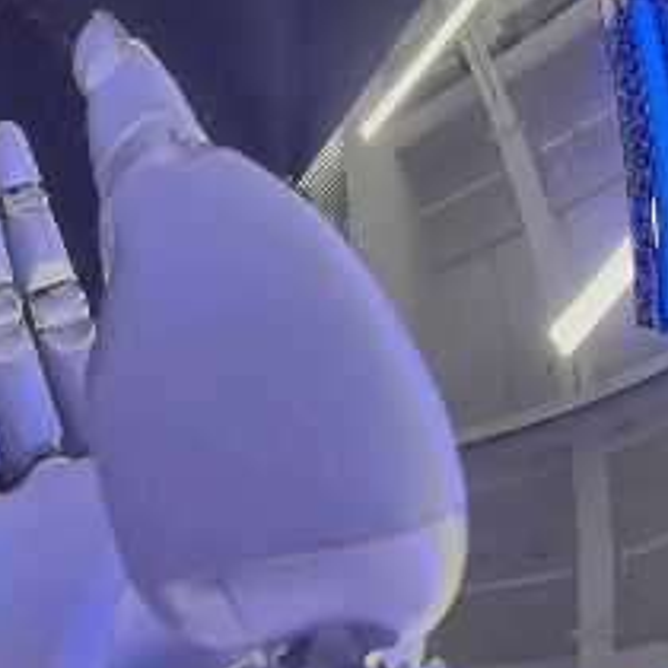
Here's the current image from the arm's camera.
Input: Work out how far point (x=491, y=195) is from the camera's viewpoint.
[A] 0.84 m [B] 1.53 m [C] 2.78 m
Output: [C] 2.78 m
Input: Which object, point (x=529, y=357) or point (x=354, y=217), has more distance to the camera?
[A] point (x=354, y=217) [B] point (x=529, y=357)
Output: [B] point (x=529, y=357)
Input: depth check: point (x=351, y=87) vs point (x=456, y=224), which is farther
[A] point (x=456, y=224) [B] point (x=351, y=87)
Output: [A] point (x=456, y=224)
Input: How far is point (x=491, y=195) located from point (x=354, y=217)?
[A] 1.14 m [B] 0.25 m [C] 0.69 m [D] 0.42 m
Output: [A] 1.14 m
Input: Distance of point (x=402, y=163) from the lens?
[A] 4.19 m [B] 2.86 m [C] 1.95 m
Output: [B] 2.86 m
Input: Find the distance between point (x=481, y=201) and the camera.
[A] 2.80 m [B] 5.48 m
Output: [A] 2.80 m
